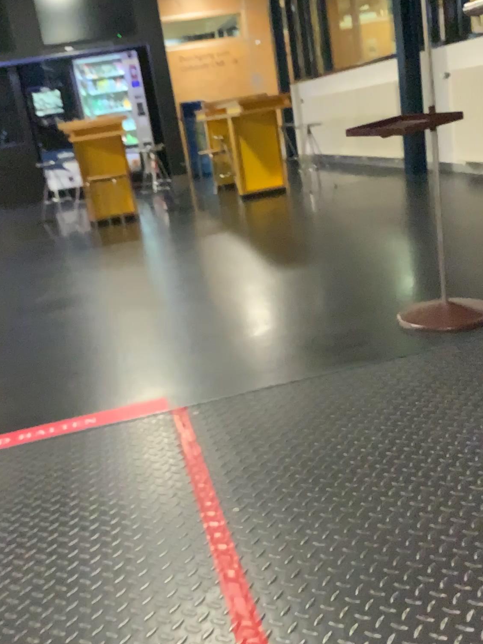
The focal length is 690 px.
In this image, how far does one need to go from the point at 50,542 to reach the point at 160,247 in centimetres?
340

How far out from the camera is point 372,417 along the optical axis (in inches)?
70.6

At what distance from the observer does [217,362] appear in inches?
93.2

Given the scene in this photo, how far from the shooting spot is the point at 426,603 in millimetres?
1105

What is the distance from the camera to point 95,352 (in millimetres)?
2674

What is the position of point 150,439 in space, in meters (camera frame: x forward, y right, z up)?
(1.86, -0.25, -0.32)

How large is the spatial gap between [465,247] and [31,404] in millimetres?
2151

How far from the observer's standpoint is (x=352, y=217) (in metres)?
4.71

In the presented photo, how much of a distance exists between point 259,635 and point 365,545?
0.29 metres

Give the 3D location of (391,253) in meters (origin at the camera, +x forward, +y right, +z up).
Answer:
(3.54, 0.77, 0.35)

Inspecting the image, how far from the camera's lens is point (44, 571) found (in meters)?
1.35

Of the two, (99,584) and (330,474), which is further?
(330,474)

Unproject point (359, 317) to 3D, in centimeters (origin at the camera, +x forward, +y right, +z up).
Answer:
(261, 45, 2)

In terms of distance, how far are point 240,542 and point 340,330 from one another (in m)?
1.27

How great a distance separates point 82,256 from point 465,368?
3.40 m

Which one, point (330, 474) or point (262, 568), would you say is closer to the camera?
point (262, 568)

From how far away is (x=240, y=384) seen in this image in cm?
214

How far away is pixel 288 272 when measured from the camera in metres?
3.47

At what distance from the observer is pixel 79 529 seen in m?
1.48

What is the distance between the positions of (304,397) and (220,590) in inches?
32.5
